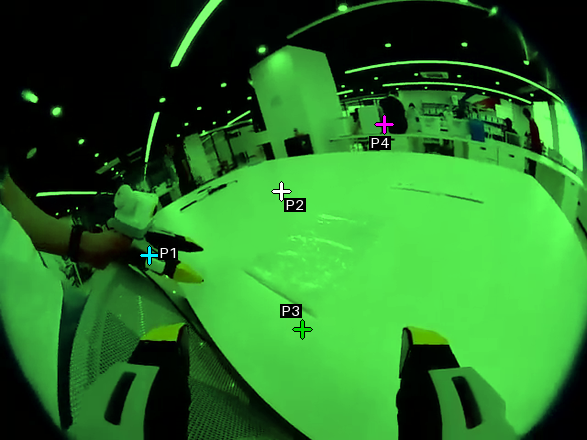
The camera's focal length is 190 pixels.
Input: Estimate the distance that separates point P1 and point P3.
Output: 9.9 in
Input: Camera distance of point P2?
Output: 28.6 in
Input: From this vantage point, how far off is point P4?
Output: 82.3 in
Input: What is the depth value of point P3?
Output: 8.6 in
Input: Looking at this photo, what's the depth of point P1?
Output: 9.4 in
